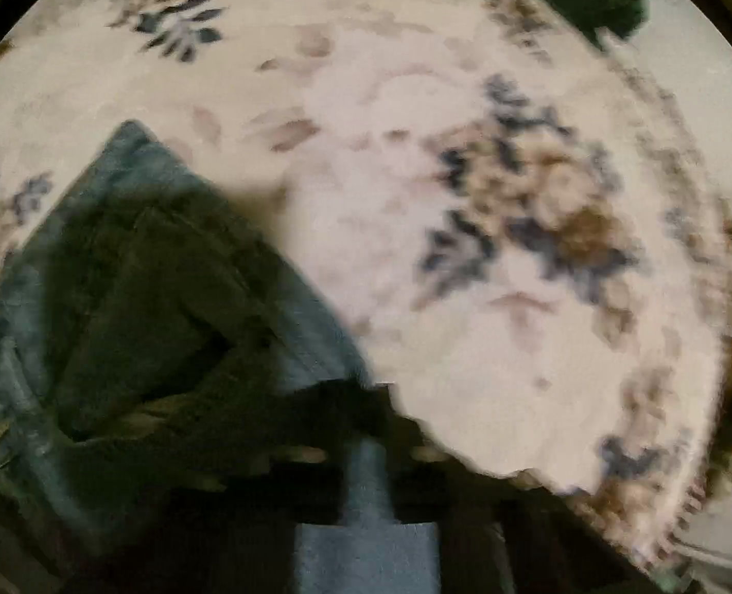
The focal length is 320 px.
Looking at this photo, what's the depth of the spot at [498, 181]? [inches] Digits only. 7.0
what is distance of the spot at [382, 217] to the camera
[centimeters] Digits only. 15.5
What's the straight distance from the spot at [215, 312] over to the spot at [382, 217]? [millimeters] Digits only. 92
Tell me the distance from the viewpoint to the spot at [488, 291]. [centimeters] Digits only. 16.5
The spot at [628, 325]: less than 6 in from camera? no
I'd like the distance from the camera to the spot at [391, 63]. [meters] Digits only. 0.172
